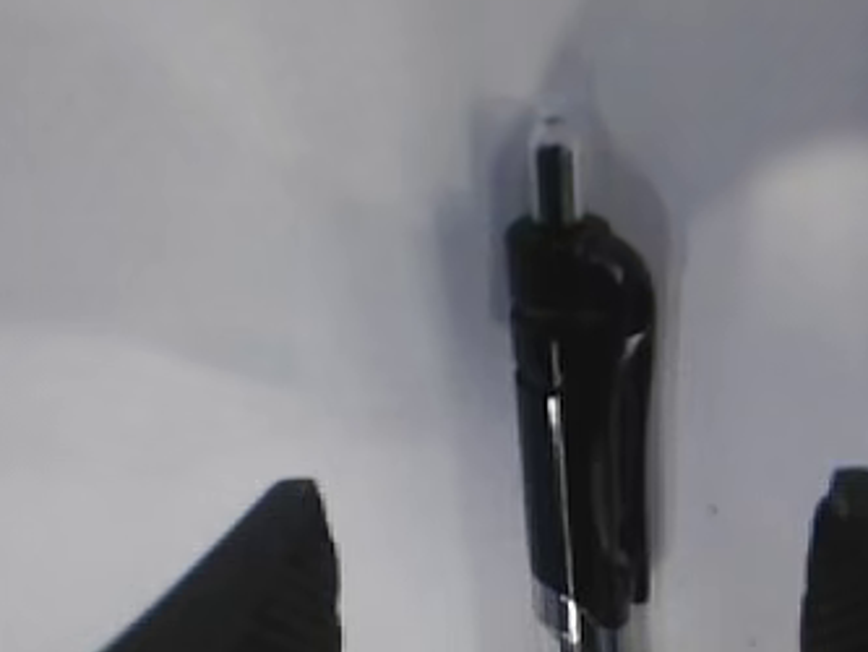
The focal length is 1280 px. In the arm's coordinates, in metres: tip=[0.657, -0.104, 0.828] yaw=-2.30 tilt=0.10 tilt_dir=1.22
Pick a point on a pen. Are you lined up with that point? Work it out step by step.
Pen: pixel (587, 530)
Going straight down, the gripper lands at: (575, 394)
Gap right in the image ≈ 0.001 m
Gap up in the image ≈ -0.018 m
Image right, in the arm's axes = (cos(yaw), sin(yaw)) = (cos(-2.30), sin(-2.30)) = (-0.666, -0.746)
Image up, in the arm's axes = (-sin(yaw), cos(yaw)) = (0.746, -0.666)
Move = gap right * image right + gap up * image up = 0.001 * (-0.666, -0.746) + (-0.018) * (0.746, -0.666) = (-0.014, 0.011) m
Target = tip + move = (0.657, -0.104) + (-0.014, 0.011) = (0.643, -0.093) m
Length of the move = sqrt((-0.014)^2 + 0.011^2) = 0.018 m
Lined up (within 0.02 m)? 0.018 < 0.02, so yes
